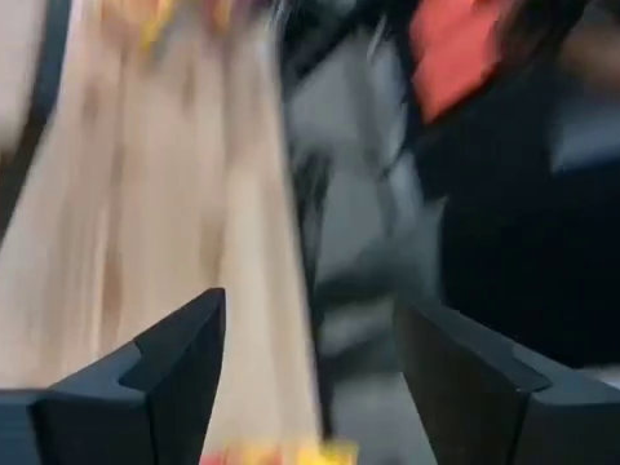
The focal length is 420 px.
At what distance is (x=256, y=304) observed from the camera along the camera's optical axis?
1.456ft

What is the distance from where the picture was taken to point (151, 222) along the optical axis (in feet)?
1.292

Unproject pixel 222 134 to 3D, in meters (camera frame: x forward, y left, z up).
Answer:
(0.504, 0.107, 0.119)

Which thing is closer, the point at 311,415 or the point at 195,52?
the point at 311,415

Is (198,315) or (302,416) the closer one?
(198,315)

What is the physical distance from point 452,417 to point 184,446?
49mm

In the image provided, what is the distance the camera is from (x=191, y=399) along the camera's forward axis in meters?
0.074

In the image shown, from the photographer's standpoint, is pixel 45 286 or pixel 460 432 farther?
pixel 45 286

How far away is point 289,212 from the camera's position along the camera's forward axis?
53.2 cm

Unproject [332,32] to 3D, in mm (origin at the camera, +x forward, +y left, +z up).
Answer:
(865, -45, 410)

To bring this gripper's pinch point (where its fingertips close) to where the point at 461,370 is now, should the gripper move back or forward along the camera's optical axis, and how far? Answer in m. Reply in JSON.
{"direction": "back", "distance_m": 0.034}

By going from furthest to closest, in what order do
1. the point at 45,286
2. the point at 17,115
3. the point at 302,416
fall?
the point at 302,416
the point at 45,286
the point at 17,115

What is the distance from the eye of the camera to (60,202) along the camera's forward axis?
0.341 m

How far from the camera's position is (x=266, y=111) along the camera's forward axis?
1.892 ft

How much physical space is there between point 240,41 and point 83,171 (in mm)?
335

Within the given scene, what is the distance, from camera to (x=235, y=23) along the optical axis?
0.595 m

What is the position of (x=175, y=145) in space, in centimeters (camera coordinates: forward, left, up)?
(44.9, 14.8, 9.6)

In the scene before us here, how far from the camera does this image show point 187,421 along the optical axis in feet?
0.236

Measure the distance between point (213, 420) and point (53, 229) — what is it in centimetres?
21.5

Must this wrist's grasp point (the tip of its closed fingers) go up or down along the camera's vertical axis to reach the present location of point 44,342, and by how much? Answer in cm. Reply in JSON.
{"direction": "down", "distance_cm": 6.3}

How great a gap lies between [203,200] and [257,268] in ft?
0.311

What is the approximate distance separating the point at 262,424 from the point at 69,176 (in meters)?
0.292

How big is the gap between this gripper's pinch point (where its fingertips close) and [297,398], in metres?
0.361

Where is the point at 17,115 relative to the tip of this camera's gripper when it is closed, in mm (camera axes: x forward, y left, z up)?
(88, 148, 79)

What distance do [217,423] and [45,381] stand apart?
0.148 meters

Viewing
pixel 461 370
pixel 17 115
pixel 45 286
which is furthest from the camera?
pixel 45 286

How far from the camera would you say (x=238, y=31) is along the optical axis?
1.969 ft
